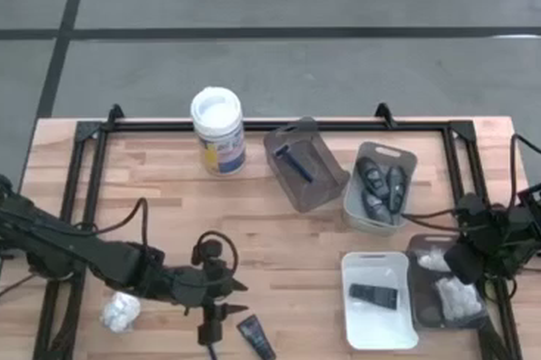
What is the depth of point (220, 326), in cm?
80.6
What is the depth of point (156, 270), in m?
0.739
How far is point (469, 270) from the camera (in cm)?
76.4
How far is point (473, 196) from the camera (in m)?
0.814
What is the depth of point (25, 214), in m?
0.679
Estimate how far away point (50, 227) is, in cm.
69.7
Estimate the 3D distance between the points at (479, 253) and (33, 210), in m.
0.716
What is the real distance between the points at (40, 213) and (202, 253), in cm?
30.2
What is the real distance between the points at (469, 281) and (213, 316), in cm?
43.4
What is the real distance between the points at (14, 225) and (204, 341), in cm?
35.5
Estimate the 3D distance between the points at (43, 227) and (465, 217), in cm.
66.4
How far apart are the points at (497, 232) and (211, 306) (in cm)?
48.1
